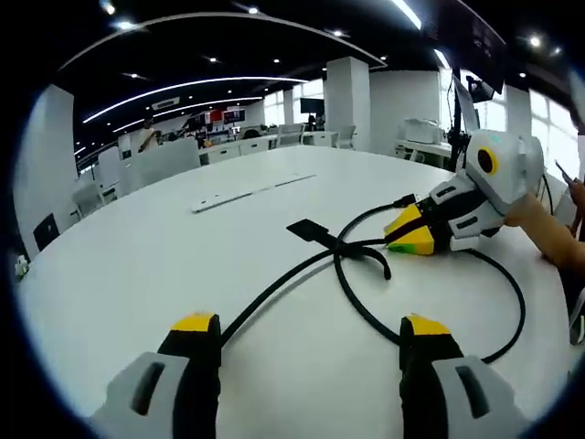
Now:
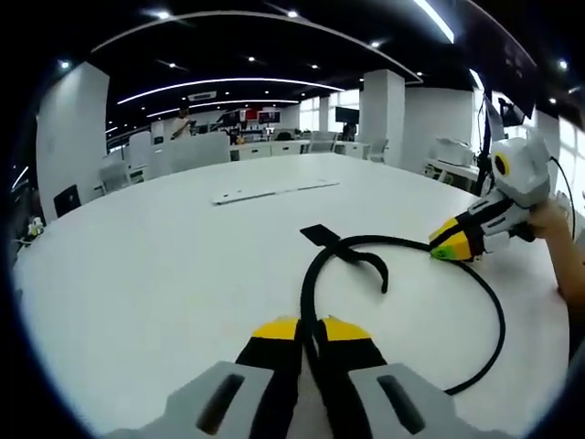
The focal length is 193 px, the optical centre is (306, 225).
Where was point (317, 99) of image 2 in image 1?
[281, 92]
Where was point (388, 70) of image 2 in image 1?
[351, 58]
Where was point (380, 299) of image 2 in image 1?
[386, 285]
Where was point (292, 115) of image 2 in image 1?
[257, 112]
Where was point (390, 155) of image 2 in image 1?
[359, 141]
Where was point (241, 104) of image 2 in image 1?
[205, 107]
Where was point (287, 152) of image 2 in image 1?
[256, 149]
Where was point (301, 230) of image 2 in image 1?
[287, 228]
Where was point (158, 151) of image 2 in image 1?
[128, 165]
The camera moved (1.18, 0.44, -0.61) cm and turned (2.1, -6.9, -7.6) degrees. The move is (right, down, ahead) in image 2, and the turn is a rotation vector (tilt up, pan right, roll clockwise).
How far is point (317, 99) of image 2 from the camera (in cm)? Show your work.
Match in image 1: (281, 92)
Lens distortion: too large to triangulate
Depth by eye ≈ 562.8 cm
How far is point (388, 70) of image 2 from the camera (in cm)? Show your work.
Match in image 1: (351, 58)
Lens distortion: too large to triangulate
Depth by eye ≈ 288.5 cm
